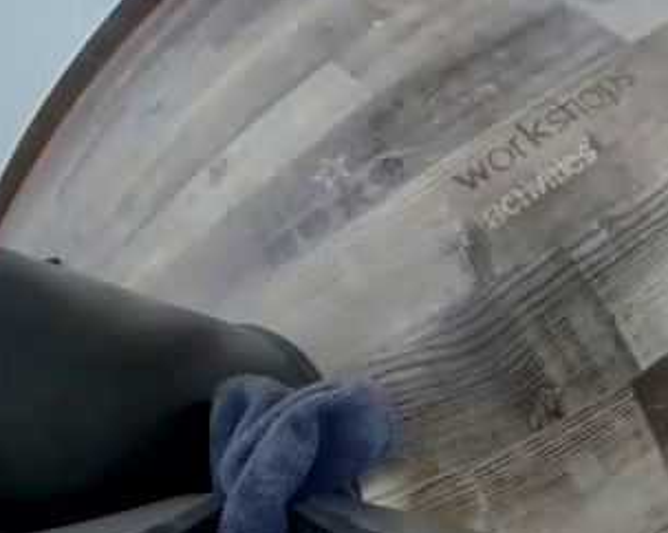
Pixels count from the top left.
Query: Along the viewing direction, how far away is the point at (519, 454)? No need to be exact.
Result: 182 millimetres.
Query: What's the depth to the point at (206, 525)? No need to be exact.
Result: 73 millimetres.
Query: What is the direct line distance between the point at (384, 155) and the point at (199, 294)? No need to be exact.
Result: 225 millimetres.
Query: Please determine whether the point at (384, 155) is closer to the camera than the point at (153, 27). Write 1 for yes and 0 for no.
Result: 1
